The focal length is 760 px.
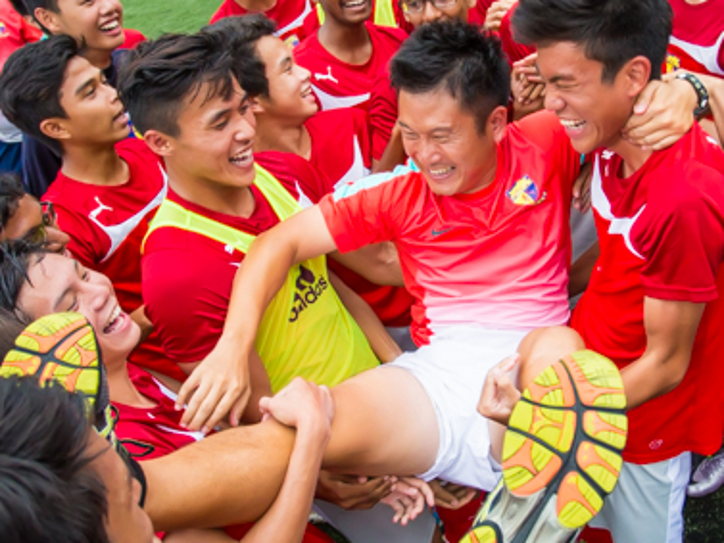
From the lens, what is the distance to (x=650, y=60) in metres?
2.14

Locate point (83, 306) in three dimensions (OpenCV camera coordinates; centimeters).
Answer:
(-80, 10, 226)

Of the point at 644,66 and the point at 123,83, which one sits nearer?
the point at 644,66

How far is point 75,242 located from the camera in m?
3.28

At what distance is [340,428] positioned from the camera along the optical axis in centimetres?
205

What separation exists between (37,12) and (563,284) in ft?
12.4

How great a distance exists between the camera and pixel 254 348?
2.47 meters

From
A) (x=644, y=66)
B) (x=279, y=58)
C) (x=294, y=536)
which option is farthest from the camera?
(x=279, y=58)

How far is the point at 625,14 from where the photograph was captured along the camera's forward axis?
2.08 meters

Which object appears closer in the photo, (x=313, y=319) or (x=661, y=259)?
(x=661, y=259)

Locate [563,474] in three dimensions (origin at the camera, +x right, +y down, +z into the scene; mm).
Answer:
(422, 424, 1569)

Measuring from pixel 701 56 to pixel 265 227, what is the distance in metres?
1.74

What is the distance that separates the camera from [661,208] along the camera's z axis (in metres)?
1.93

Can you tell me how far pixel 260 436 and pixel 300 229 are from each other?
0.90 m

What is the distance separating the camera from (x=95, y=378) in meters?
1.69

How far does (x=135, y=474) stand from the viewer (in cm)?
158

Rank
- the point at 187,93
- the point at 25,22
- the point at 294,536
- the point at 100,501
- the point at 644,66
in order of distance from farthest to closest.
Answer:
the point at 25,22 > the point at 187,93 > the point at 644,66 > the point at 294,536 > the point at 100,501

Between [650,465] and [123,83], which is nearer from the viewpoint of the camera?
[650,465]

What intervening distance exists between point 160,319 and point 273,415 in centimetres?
76

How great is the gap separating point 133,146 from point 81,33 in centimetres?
139

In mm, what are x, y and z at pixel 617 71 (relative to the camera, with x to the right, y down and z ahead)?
(715, -557, 2090)

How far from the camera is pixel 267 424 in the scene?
74.1 inches

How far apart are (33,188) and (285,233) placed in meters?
2.31
